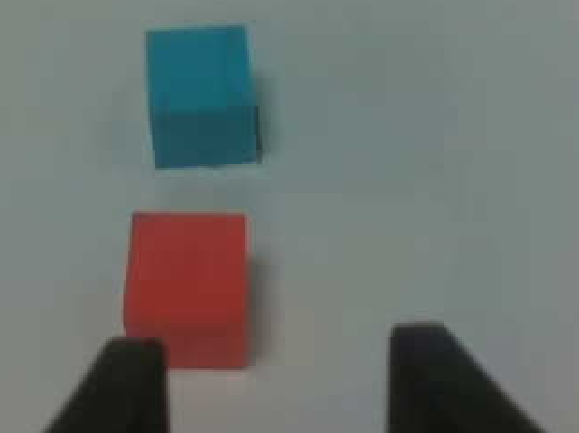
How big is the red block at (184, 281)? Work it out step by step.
Physical size ≈ 5.4 cm
Endpoints: (184, 213), (184, 367)
Apparent size = 367 - 213 = 154 px
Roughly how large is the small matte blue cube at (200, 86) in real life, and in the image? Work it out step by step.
Physical size ≈ 5.5 cm
Endpoints: (197, 27), (205, 164)
Apparent size = √((205 - 197)² + (164 - 27)²) = 137 px
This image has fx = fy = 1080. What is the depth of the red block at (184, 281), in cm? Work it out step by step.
Distance = focal length · physical size / apparent size = 1080 · 5.4 / 154 = 37.9 cm
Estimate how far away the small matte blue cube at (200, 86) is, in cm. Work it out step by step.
Distance = focal length · physical size / apparent size = 1080 · 5.5 / 137 = 43.4 cm
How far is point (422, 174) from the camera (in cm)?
43.7
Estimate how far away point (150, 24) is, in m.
0.493
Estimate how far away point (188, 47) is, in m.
0.429
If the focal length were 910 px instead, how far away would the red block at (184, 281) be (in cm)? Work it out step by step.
Distance = focal length · physical size / apparent size = 910 · 5.4 / 154 = 31.9 cm
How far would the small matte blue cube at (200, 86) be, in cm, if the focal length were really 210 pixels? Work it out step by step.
Distance = focal length · physical size / apparent size = 210 · 5.5 / 137 = 8.4 cm
